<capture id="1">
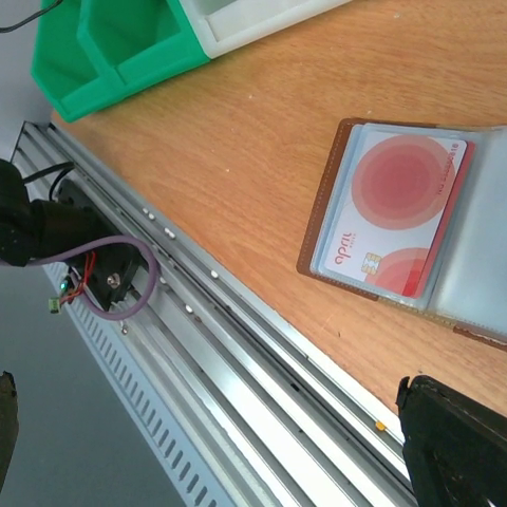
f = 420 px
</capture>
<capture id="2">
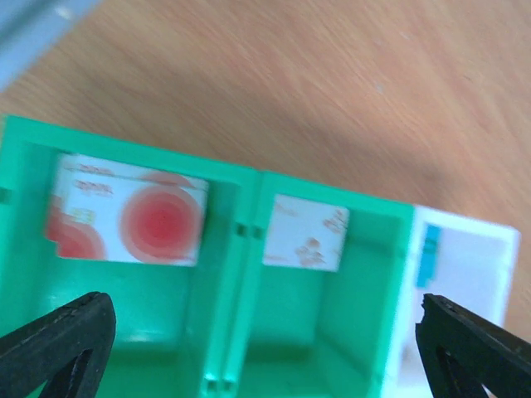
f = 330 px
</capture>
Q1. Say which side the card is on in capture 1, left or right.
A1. right

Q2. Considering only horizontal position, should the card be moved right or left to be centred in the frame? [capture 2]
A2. right

